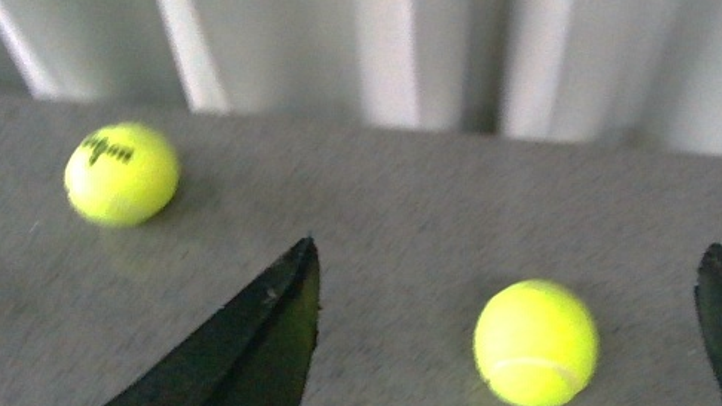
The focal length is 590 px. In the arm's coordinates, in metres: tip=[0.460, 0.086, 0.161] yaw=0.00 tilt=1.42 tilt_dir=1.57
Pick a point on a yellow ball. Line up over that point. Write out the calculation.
Yellow ball: at (538, 345)
Where the gripper would land: below the picture
Error right in the picture: about 0.036 m
Error up in the picture: about 0.101 m
Picture right, in the arm's axes = (cos(yaw), sin(yaw)) = (cos(0.00), sin(0.00)) = (1.000, 0.000)
Picture up, in the arm's axes = (-sin(yaw), cos(yaw)) = (0.000, 1.000)
Move = error right * picture right + error up * picture up = 0.036 * (1.000, 0.000) + 0.101 * (0.000, 1.000) = (0.036, 0.101) m
New position = tip + move = (0.460, 0.086) + (0.036, 0.101) = (0.496, 0.187) m
Distance to move = sqrt(0.036^2 + 0.101^2) = 0.107 m
Already lined up (within 0.02 m)? 0.107 >= 0.02, so no
